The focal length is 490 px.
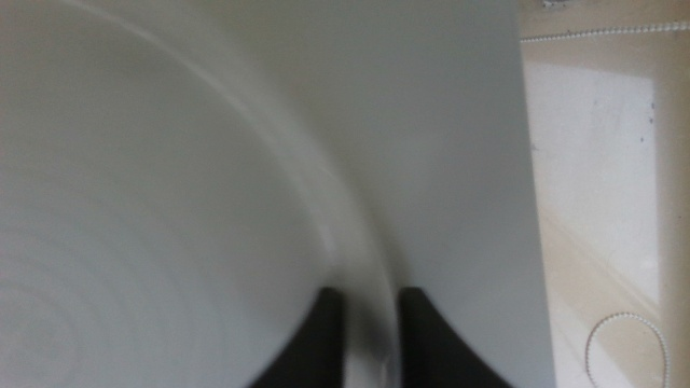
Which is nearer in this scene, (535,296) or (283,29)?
(283,29)

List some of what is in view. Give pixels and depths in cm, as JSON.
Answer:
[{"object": "white bowl", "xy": [140, 216], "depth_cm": 12.1}]

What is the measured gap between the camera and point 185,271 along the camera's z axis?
0.13 m

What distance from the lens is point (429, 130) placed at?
0.393 feet

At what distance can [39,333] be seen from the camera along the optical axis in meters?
0.13

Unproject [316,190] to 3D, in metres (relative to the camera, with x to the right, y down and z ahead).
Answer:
(-0.007, -0.001, 0.126)

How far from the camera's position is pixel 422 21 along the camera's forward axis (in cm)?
11.3

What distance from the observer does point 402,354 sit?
0.10m

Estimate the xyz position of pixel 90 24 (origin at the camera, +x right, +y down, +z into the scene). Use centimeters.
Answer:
(-5.6, -3.7, 10.8)

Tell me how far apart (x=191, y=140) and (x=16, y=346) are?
0.235 ft

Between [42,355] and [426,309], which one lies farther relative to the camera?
[42,355]

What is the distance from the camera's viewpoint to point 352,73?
0.12 m

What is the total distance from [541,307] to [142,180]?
0.365 ft

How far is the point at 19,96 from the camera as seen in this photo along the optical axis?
0.368 feet

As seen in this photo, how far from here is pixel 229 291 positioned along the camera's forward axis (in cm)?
12.8

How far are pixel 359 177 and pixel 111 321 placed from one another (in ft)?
0.25

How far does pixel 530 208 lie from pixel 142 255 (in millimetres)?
101
